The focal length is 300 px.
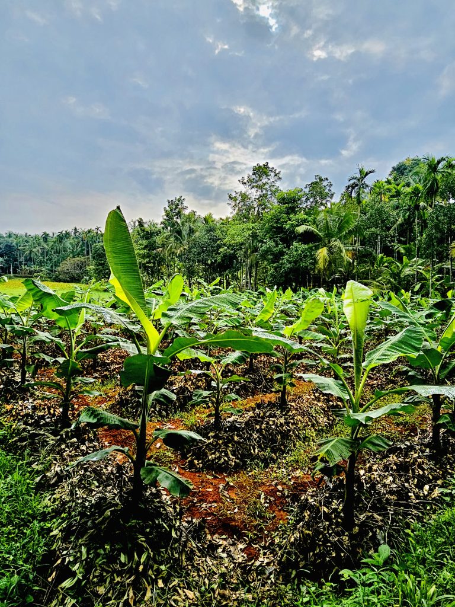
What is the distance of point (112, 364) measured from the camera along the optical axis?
537cm

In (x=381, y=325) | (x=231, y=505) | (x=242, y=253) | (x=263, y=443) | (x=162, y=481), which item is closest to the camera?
(x=162, y=481)

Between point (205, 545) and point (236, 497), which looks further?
point (236, 497)

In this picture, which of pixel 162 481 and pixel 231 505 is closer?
pixel 162 481

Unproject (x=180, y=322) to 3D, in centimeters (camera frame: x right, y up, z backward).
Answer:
(-35, -14, -226)

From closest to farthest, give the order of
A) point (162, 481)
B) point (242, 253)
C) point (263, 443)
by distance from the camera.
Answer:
point (162, 481) < point (263, 443) < point (242, 253)

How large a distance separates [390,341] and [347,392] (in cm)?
50

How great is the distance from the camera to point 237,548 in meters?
2.11

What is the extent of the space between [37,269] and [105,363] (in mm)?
68064

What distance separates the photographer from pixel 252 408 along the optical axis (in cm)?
402

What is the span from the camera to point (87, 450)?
2.79m

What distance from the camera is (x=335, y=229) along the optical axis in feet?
77.7

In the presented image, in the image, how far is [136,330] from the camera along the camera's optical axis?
2420 millimetres

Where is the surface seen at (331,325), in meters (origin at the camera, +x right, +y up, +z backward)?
(2.04, -0.42, -5.92)

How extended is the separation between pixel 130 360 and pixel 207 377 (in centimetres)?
320

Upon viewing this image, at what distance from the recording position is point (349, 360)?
5973mm

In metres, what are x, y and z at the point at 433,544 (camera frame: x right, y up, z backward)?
(1.31, -1.52, -1.91)

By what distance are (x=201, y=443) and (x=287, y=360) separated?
1.45 m

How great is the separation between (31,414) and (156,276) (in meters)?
32.3

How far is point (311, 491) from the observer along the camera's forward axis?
8.42 feet

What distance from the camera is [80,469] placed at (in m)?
2.50

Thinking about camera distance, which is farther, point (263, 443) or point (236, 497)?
point (263, 443)

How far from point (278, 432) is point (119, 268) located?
261 centimetres
